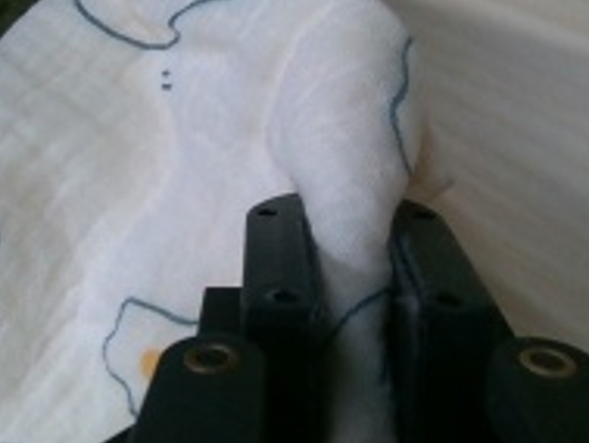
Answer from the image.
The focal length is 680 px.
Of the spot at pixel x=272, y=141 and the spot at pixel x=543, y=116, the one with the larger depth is the spot at pixel x=543, y=116.
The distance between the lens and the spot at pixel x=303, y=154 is 3.8 in.
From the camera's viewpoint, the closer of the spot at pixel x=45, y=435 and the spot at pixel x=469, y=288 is the spot at pixel x=469, y=288.
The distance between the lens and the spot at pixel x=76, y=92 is 5.3 in.
